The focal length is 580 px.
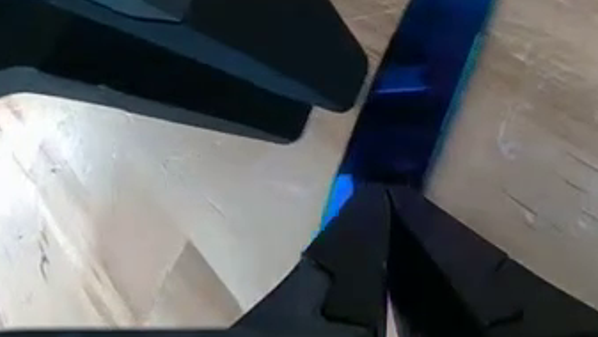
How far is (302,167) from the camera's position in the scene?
12.0cm

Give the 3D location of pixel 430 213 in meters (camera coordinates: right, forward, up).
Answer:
(0.021, 0.089, -0.007)

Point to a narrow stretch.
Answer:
[371, 167]

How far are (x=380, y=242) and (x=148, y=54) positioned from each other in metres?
0.056

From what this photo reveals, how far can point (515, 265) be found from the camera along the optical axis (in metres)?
0.072

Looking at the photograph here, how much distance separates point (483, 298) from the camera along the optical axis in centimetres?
6.4

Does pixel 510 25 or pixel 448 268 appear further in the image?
pixel 510 25

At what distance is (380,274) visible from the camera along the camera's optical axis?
2.75 inches

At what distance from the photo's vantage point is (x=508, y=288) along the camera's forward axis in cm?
6.6

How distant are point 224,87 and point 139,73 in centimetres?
1.6

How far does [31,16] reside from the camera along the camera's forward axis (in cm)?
10.1

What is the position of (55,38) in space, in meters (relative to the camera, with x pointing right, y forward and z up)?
(-0.042, 0.100, 0.023)

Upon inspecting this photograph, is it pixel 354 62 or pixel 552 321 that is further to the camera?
pixel 354 62

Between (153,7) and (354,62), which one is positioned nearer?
(153,7)

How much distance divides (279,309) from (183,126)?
0.089 metres

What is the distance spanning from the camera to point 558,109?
0.260ft

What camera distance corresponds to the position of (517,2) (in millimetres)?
93
